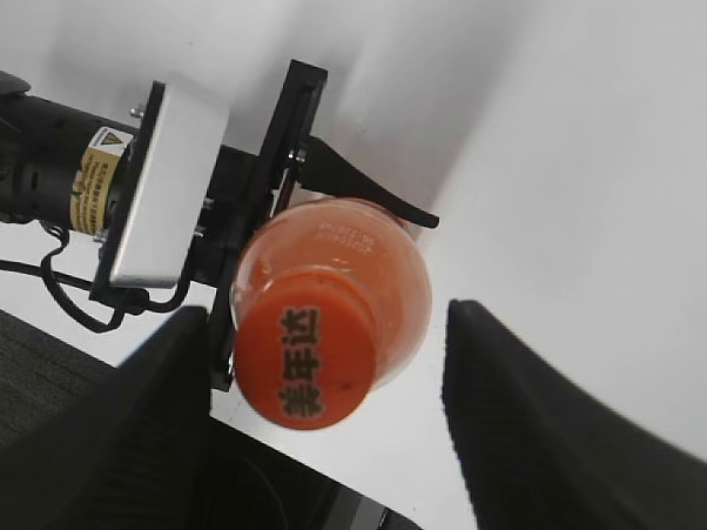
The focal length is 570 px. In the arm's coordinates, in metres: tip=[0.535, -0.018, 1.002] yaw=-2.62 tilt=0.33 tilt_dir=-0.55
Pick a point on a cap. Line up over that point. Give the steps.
Cap: pixel (304, 366)
Spot straight below the gripper: (328, 347)
Offset right in the image ≈ -0.003 m
Offset up in the image ≈ -0.001 m
Image right, in the arm's axes = (cos(yaw), sin(yaw)) = (cos(-2.62), sin(-2.62)) = (-0.867, -0.498)
Image up, in the arm's axes = (-sin(yaw), cos(yaw)) = (0.498, -0.867)
Move = offset right * image right + offset up * image up = -0.003 * (-0.867, -0.498) + (-0.001) * (0.498, -0.867) = (0.002, 0.002) m
Target = tip + move = (0.535, -0.018) + (0.002, 0.002) = (0.537, -0.016) m
Distance to move = sqrt(0.002^2 + 0.002^2) = 0.003 m
Already lined up (within 0.02 m)? 0.003 < 0.02, so yes
